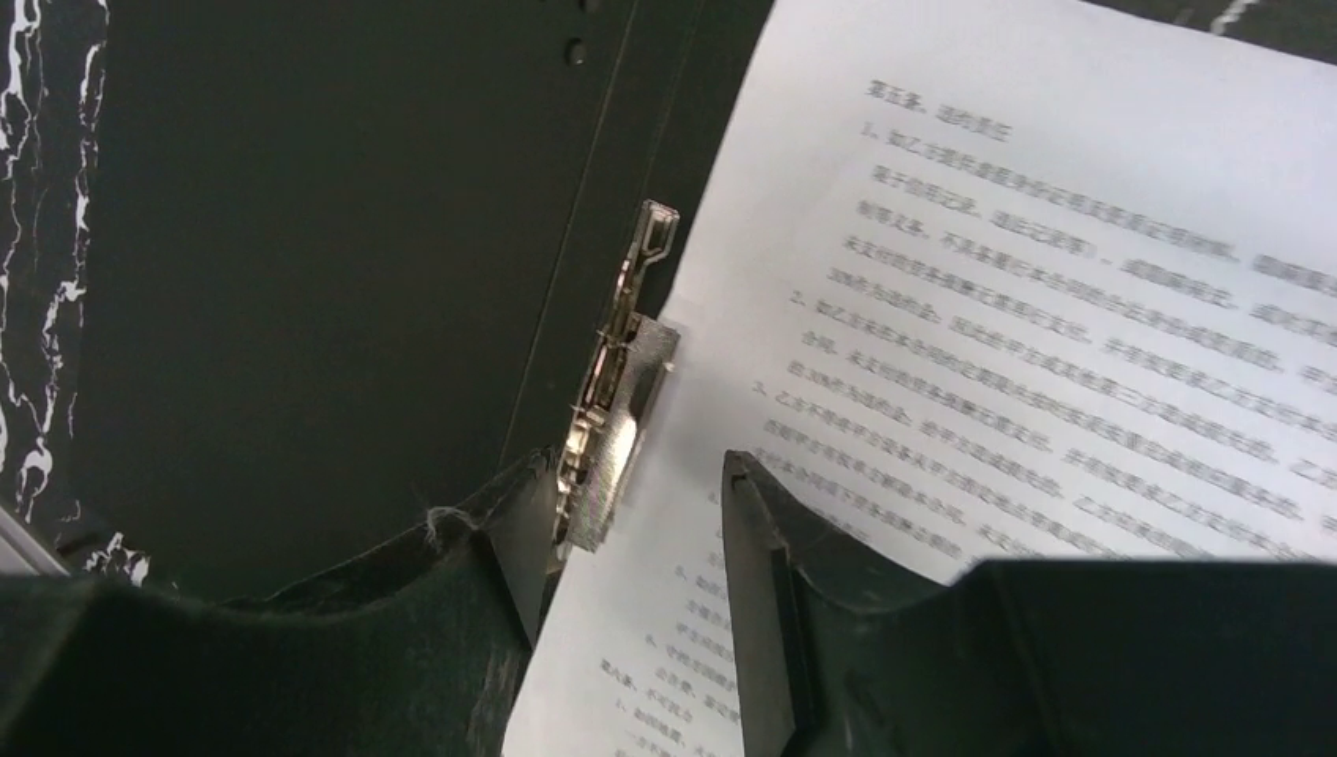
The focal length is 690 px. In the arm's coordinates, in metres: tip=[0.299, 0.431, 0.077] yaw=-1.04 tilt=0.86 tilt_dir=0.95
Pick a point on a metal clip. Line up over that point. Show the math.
Metal clip: at (637, 343)
Going straight down, the gripper lands at: (717, 428)
Error right in the picture ≈ -0.020 m
Error up in the picture ≈ 0.025 m
Picture right, in the arm's axes = (cos(yaw), sin(yaw)) = (cos(-1.04), sin(-1.04)) = (0.506, -0.862)
Picture up, in the arm's axes = (-sin(yaw), cos(yaw)) = (0.862, 0.506)
Move = error right × picture right + error up × picture up = -0.020 × (0.506, -0.862) + 0.025 × (0.862, 0.506) = (0.011, 0.030) m
New position = tip + move = (0.299, 0.431) + (0.011, 0.030) = (0.310, 0.461) m
Length of the move = √(0.011² + 0.030²) = 0.032 m
Lined up before the move (within 0.02 m)? 0.032 ≥ 0.02, so no
